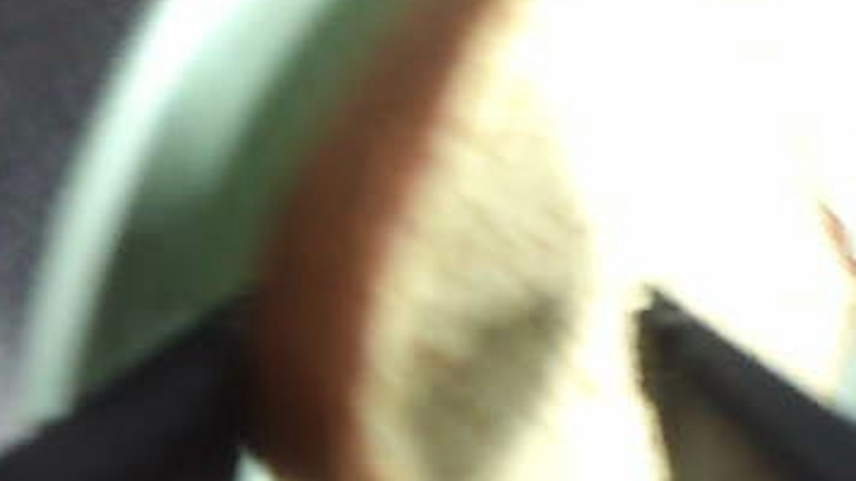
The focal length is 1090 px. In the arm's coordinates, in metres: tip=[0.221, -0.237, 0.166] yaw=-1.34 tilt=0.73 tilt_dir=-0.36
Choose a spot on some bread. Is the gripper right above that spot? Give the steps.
Bread: pixel (626, 75)
Spot straight below the gripper: (449, 320)
Offset right in the image ≈ 0.015 m
Offset up in the image ≈ 0.028 m
Image right, in the arm's axes = (cos(yaw), sin(yaw)) = (cos(-1.34), sin(-1.34)) = (0.229, -0.973)
Image up, in the arm's axes = (-sin(yaw), cos(yaw)) = (0.973, 0.229)
Move = offset right * image right + offset up * image up = 0.015 * (0.229, -0.973) + 0.028 * (0.973, 0.229) = (0.031, -0.008) m
Goal = tip + move = (0.221, -0.237) + (0.031, -0.008) = (0.252, -0.245) m
Length of the move = sqrt(0.031^2 + (-0.008)^2) = 0.032 m
Lined up (within 0.02 m)? 0.032 >= 0.02, so no
